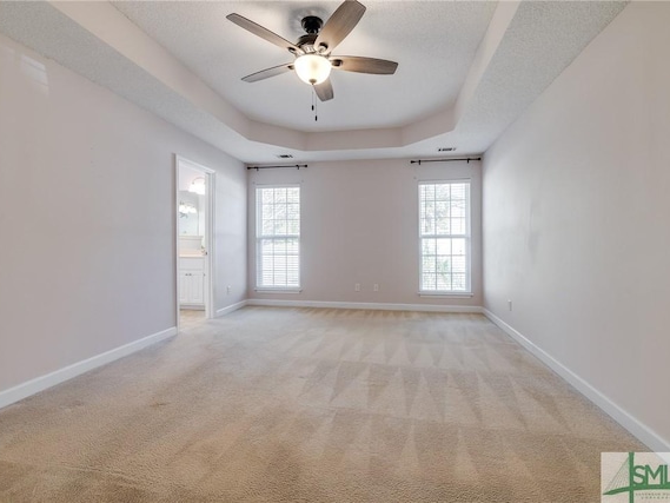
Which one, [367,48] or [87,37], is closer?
[87,37]

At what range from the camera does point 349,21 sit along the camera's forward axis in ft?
6.73

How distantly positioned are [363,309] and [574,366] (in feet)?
11.2

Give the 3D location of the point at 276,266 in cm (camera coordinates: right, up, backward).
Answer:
(-107, -28, -597)

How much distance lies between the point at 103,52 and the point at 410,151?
390 centimetres

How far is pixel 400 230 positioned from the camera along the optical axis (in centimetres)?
544

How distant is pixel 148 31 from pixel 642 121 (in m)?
3.51

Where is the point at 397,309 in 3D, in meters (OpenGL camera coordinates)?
(1.07, -0.97, -5.44)

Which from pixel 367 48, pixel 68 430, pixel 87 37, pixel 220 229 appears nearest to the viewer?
pixel 68 430

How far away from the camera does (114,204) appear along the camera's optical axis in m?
3.18

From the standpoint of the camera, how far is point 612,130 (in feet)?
6.38

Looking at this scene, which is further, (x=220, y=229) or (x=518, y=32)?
(x=220, y=229)

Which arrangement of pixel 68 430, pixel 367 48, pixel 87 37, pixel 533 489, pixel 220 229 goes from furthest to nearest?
pixel 220 229
pixel 367 48
pixel 87 37
pixel 68 430
pixel 533 489

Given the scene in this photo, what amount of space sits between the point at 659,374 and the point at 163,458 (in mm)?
2541

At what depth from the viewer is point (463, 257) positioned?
5311 mm

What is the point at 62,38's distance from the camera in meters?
2.35

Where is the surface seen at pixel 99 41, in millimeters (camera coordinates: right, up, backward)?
(-1692, 1513, -2387)

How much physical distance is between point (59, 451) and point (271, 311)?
3688 mm

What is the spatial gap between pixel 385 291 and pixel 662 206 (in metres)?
4.12

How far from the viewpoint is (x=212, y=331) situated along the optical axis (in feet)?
13.6

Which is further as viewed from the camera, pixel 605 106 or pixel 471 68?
pixel 471 68

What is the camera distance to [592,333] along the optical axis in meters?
2.16

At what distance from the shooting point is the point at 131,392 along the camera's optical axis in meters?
2.41
